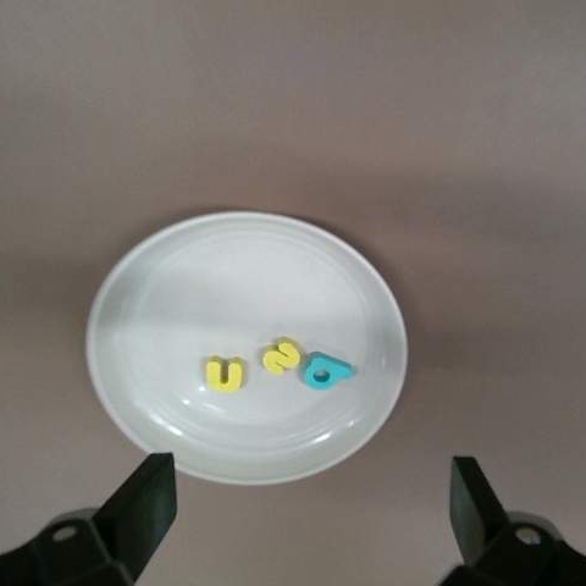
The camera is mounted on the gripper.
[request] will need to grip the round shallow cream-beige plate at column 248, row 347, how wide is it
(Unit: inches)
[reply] 7.8 inches
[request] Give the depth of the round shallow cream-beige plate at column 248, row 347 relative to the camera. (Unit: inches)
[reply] 12.6 inches
